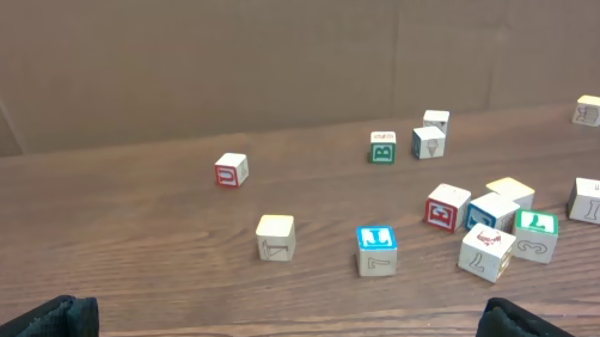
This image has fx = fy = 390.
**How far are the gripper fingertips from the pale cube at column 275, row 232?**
246 mm

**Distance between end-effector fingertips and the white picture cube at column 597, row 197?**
377 mm

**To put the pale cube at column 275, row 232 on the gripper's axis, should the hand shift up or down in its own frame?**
down

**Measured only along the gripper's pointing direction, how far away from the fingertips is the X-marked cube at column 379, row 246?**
186 mm

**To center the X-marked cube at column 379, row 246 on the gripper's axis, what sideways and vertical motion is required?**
right 86 mm, then down 112 mm

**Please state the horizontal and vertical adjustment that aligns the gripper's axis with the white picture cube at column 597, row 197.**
right 286 mm, then down 90 mm

